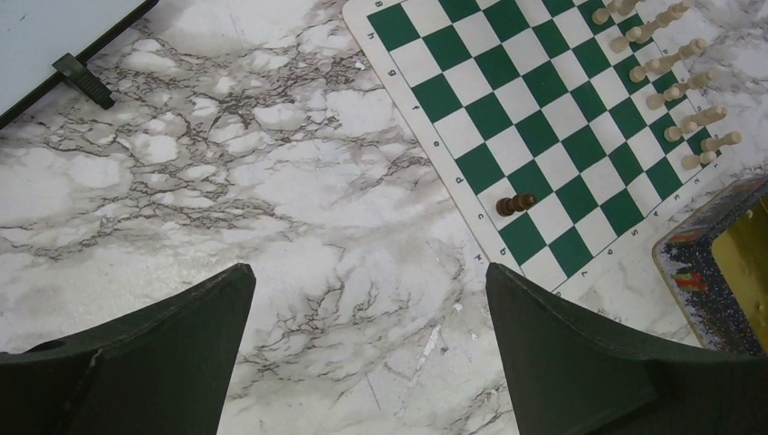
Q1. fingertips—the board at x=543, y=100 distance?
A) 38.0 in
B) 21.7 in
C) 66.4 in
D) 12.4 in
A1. D) 12.4 in

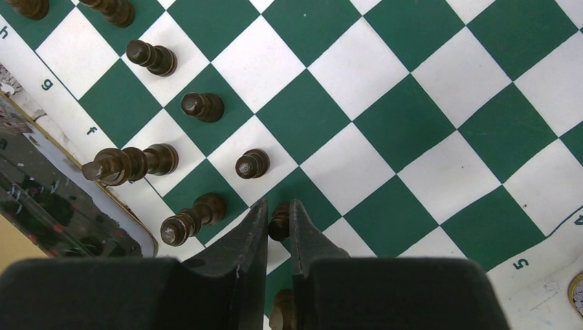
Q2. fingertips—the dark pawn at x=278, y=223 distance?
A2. 0.4 in.

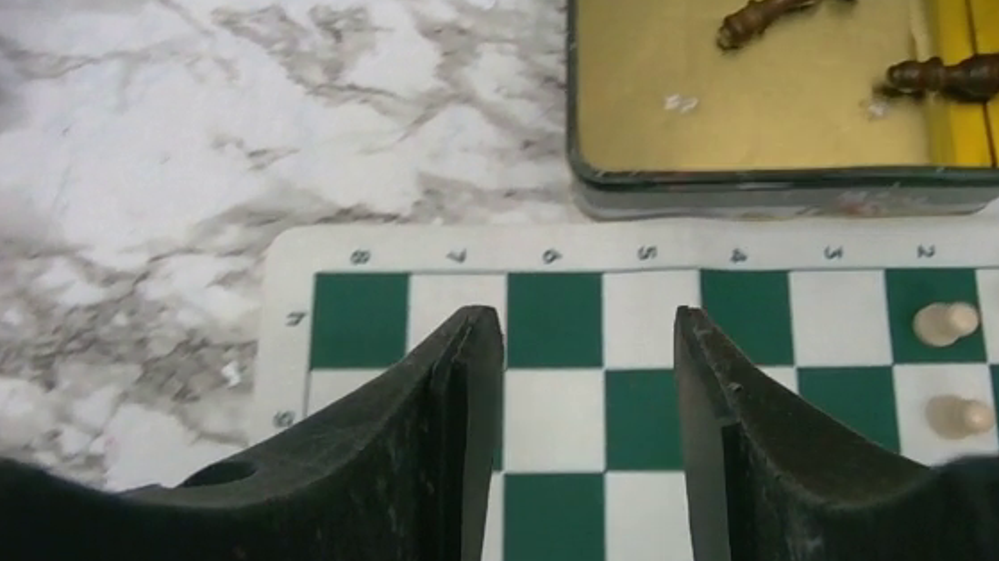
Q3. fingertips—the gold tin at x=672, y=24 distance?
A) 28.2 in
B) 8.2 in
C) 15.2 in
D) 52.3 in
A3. B) 8.2 in

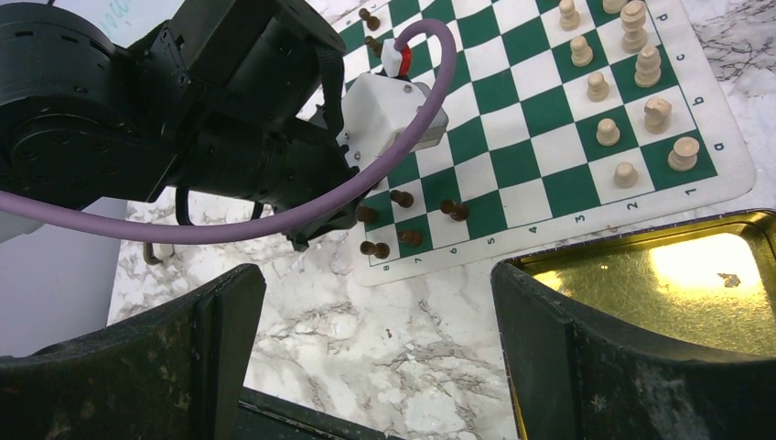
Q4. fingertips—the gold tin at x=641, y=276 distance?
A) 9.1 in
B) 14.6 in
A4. A) 9.1 in

